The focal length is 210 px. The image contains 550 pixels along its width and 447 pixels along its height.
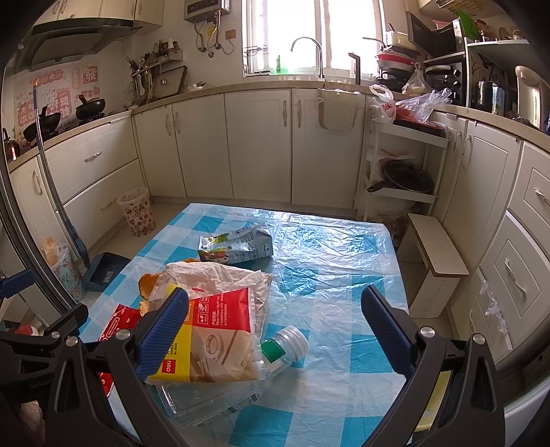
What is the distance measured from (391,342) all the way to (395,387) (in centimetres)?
18.3

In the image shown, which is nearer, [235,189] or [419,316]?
[419,316]

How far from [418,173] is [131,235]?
1.689 m

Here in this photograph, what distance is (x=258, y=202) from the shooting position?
1.289 m

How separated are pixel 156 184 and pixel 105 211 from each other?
1.487 feet

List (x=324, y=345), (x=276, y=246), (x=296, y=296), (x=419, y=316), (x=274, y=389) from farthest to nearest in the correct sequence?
(x=419, y=316) → (x=276, y=246) → (x=296, y=296) → (x=324, y=345) → (x=274, y=389)

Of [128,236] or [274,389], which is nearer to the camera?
[274,389]

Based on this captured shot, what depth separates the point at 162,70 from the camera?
121.3 cm

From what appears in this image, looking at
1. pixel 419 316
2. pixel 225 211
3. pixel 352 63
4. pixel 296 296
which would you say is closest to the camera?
pixel 296 296

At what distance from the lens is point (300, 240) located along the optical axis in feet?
1.316

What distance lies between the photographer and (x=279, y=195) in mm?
1231

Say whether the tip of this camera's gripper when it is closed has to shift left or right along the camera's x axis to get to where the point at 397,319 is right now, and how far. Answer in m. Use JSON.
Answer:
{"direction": "right", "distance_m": 0.051}

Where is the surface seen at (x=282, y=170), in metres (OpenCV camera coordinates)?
(0.037, -0.329, 1.133)

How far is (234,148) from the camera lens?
1115 mm

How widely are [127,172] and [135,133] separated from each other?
28.8 centimetres

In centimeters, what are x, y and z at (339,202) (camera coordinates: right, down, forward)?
(36.8, -16.2, 116.5)

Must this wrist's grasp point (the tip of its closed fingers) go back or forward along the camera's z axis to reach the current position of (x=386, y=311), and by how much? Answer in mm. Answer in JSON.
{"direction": "back", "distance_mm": 49}

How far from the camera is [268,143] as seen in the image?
41.69 inches

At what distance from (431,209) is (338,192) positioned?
1.723 ft

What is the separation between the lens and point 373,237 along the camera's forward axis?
1.303 feet

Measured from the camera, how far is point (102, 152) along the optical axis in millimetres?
909

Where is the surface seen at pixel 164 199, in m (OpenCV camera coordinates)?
(-0.833, -0.237, 1.429)

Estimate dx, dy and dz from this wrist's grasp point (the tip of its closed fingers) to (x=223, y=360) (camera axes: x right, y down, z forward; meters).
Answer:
(-0.046, 0.077, 0.026)

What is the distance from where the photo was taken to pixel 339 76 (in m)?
1.182

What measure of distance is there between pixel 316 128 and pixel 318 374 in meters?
1.026

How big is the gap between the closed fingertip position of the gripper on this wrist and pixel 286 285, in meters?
0.192

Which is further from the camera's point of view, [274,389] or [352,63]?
[352,63]
